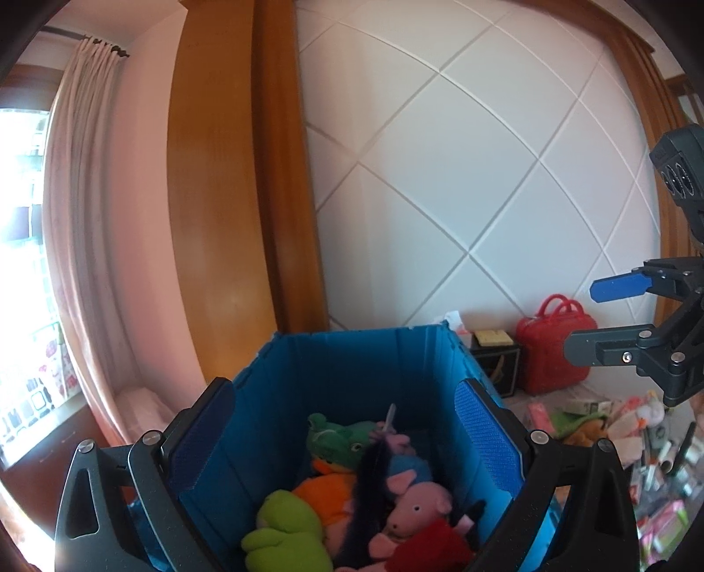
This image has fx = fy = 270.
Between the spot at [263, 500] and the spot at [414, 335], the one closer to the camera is the spot at [263, 500].
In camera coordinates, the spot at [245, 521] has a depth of 29 cm.
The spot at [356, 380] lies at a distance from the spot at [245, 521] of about 42 cm.
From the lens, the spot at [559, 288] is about 73 cm away.
